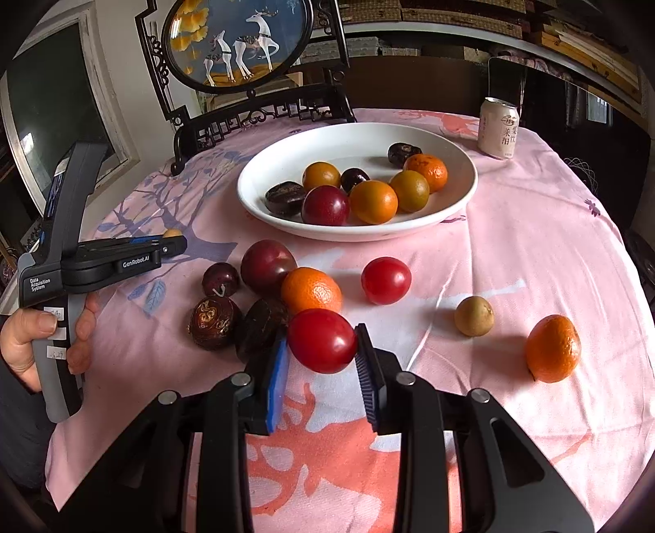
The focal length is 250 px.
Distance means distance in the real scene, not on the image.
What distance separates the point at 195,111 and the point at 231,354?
5.293 ft

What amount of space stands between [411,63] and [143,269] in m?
1.154

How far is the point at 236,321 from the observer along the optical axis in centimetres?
15.8

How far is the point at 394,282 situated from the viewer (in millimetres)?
148

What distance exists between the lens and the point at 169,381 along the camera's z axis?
14.2 cm

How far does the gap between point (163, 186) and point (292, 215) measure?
1.201 feet

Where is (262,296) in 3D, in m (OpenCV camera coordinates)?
(-0.043, 0.019, 0.171)

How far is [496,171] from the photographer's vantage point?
245 millimetres

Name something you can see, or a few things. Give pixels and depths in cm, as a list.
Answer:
- white plate (462, 196): 18.1 cm
- tan fruit (473, 315): 12.5 cm
- red tomato-like fruit (322, 340): 10.1 cm
- drink can (498, 127): 25.7 cm
- dark red plum (267, 266): 16.1 cm

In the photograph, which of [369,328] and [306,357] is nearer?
[306,357]

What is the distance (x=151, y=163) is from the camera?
105.0cm

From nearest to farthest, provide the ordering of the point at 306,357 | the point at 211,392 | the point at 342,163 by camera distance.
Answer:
1. the point at 211,392
2. the point at 306,357
3. the point at 342,163

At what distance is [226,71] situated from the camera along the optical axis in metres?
0.358

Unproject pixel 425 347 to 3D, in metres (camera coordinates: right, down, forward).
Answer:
(0.061, 0.047, 0.138)

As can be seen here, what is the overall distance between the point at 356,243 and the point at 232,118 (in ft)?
1.425

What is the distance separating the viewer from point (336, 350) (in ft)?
0.324

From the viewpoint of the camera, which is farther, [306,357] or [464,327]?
[464,327]

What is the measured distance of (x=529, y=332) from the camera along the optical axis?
0.406ft
